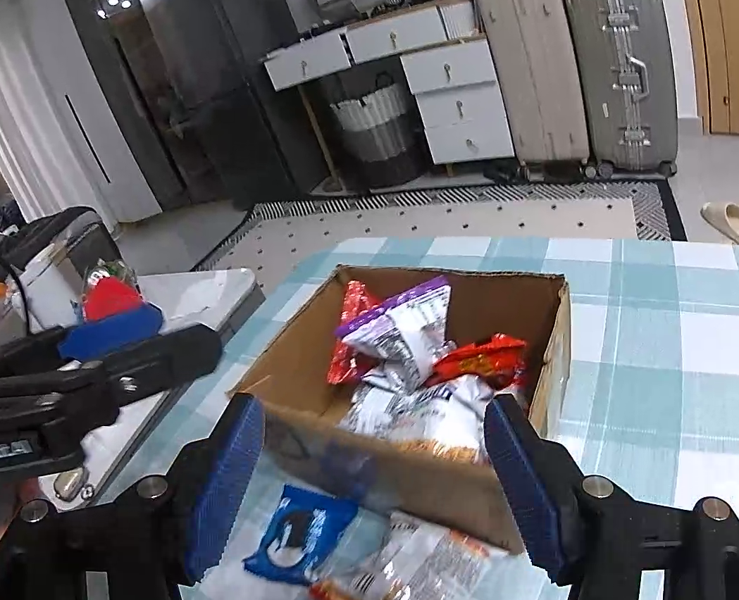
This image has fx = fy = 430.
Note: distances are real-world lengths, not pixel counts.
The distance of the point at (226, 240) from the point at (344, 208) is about 738mm.
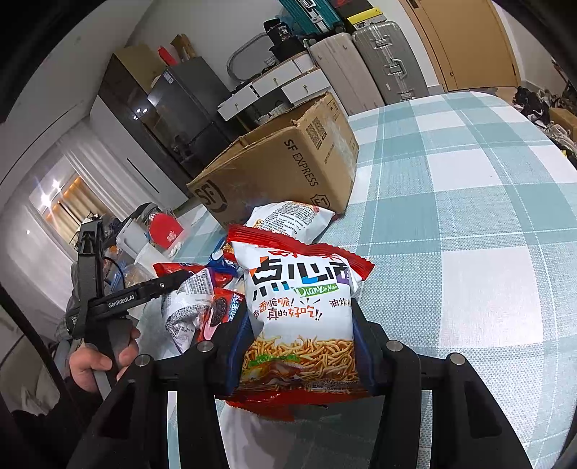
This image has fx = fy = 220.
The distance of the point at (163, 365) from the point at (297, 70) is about 2099mm.
